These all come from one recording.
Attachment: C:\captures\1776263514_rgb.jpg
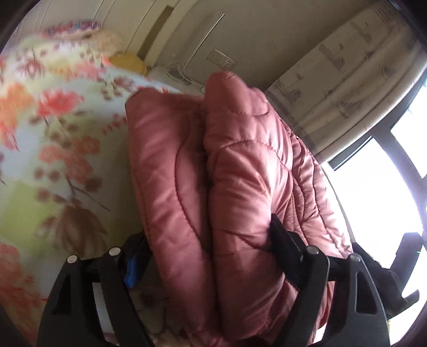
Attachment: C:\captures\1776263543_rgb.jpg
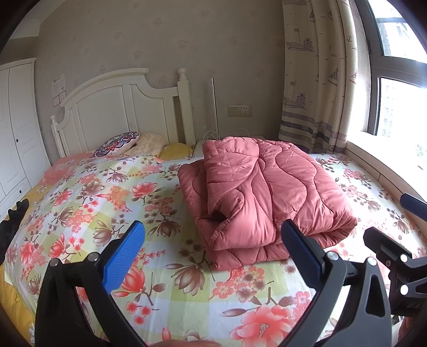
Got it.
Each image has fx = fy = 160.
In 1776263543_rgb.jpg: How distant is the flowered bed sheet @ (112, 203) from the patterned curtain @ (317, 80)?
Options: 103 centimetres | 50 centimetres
103 centimetres
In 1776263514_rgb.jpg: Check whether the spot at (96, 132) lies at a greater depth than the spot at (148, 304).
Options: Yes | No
Yes
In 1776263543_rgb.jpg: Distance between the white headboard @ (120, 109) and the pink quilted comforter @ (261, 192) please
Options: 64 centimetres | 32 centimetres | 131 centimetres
131 centimetres
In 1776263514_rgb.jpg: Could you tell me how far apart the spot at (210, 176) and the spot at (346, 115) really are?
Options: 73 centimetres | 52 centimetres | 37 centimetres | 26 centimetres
73 centimetres
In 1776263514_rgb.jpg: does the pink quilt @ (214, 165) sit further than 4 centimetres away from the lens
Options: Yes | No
Yes
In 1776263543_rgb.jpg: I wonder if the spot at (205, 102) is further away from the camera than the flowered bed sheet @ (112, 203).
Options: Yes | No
Yes
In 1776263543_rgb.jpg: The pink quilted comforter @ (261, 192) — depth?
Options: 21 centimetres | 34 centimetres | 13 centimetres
21 centimetres
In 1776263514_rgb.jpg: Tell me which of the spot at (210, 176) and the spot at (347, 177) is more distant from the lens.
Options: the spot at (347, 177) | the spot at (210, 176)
the spot at (347, 177)
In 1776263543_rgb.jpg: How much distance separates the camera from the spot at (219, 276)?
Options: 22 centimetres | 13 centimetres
22 centimetres
